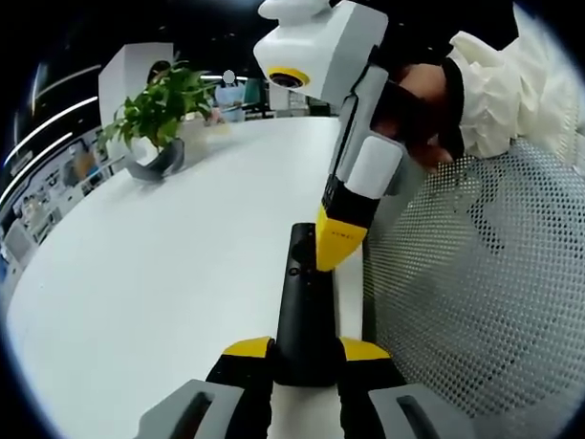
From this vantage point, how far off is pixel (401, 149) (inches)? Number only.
2.9
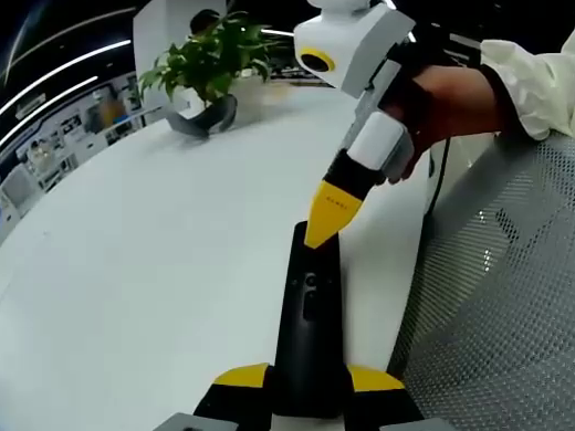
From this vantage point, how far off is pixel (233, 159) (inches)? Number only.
14.4
